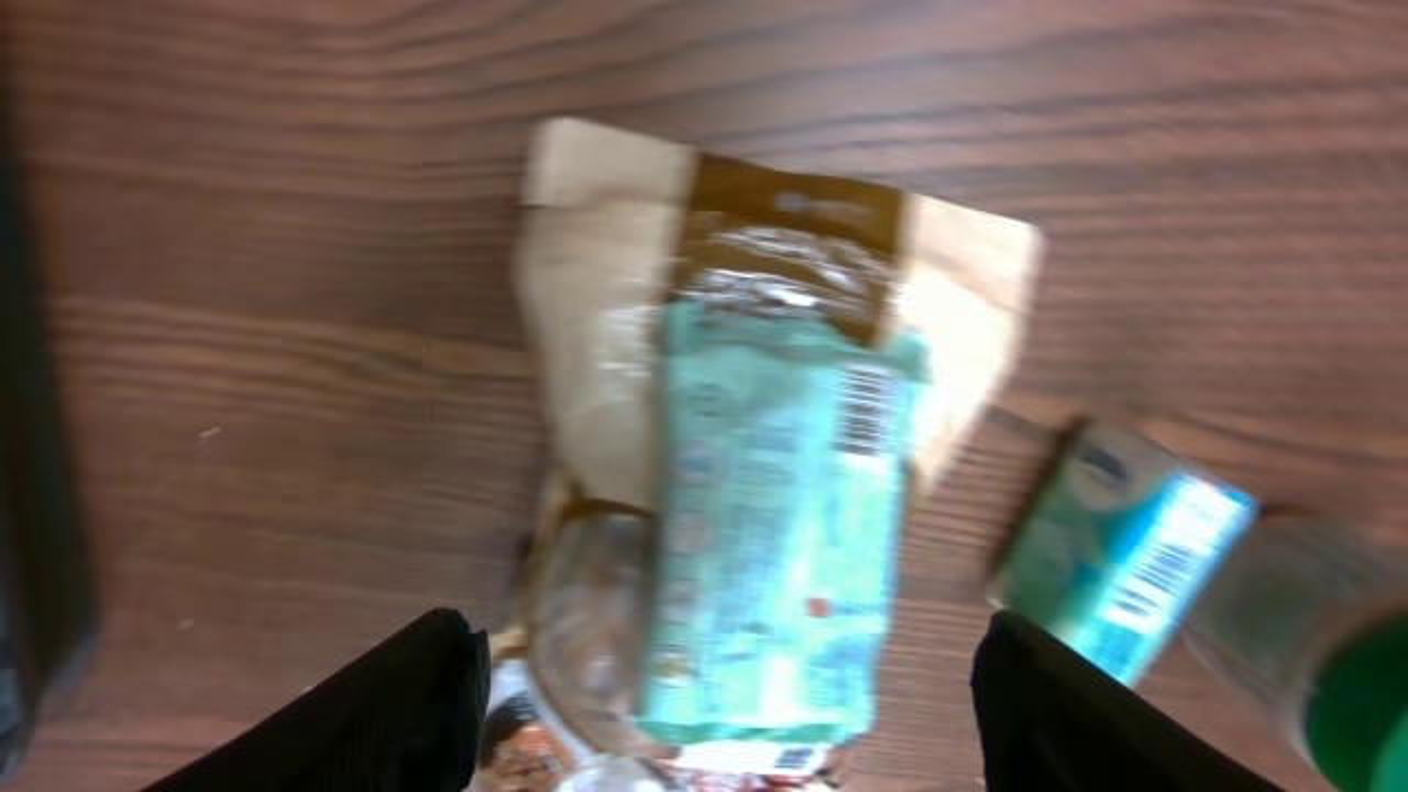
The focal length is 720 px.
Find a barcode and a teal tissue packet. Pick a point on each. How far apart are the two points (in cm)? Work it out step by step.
Barcode: at (867, 383), depth ≈ 20.2 cm
Teal tissue packet: at (788, 403), depth ≈ 19.6 cm
Difference across the image ≈ 2.4 cm
Depth difference = 20.2 - 19.6 = 0.6 cm
Distance = sqrt(difference across the image^2 + depth difference^2) = sqrt(2.4^2 + 0.6^2) = 2.5 cm
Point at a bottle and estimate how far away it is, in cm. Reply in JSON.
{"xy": [1299, 623], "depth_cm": 20.8}
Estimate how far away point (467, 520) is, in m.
0.250
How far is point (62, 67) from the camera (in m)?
0.207
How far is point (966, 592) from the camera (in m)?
0.259
